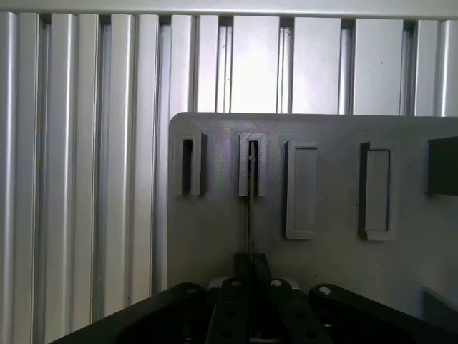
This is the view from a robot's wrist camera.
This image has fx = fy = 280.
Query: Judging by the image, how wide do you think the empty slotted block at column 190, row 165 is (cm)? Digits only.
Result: 1.7
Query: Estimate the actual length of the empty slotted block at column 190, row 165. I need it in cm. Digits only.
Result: 3.3
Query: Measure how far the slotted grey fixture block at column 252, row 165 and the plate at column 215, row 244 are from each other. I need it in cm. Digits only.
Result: 5.7
